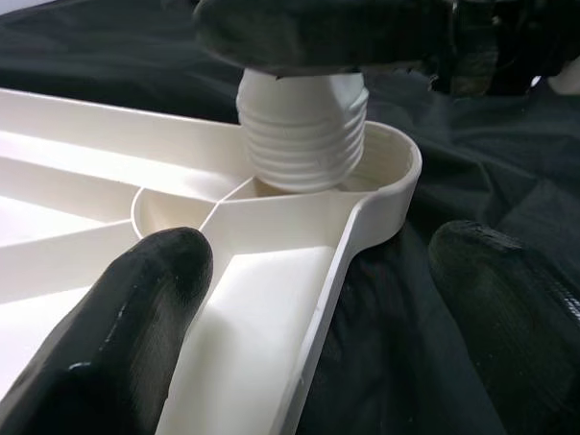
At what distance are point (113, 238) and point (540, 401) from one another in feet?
0.479

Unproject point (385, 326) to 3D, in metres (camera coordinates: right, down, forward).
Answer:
(0.038, 0.044, 0.157)

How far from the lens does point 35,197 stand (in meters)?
0.212

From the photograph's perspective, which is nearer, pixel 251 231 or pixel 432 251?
pixel 432 251

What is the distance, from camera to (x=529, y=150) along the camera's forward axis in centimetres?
23.9

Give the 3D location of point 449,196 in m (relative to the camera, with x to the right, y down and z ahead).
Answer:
(0.085, -0.011, 0.209)

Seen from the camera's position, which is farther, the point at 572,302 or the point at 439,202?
the point at 439,202

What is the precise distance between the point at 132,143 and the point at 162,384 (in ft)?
0.601

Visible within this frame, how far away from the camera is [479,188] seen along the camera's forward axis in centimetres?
21.3

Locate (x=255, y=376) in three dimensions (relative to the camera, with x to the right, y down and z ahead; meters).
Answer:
(-0.011, 0.053, 0.131)

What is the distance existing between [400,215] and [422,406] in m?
0.078

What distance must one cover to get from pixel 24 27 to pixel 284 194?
0.434 m

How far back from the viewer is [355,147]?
154 millimetres

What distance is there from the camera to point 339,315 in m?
0.162

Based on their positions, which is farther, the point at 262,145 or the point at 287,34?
the point at 262,145

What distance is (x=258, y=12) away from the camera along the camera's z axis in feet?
0.311

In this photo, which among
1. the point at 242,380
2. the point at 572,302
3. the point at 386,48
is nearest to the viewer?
the point at 572,302

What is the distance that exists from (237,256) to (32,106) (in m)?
0.172

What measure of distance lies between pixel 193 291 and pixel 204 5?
0.076 metres

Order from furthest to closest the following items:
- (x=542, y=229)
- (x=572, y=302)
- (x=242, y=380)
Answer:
(x=542, y=229) → (x=242, y=380) → (x=572, y=302)

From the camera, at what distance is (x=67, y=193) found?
8.07 inches

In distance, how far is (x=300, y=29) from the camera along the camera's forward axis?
0.093 meters

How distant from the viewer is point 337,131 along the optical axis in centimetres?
14.4
